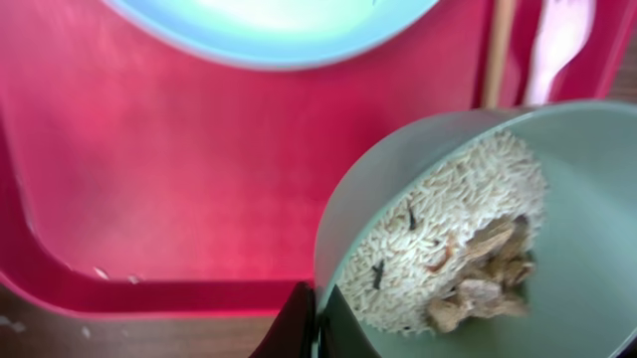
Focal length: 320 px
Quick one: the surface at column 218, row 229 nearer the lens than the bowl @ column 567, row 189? No.
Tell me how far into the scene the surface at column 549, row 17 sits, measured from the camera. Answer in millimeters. 150 millimeters.
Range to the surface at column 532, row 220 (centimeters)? 12.7 centimeters.
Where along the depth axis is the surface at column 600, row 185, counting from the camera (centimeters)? 11.1 centimeters.
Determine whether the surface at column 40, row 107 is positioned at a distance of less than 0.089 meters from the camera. No.
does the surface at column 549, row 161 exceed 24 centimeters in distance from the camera No.
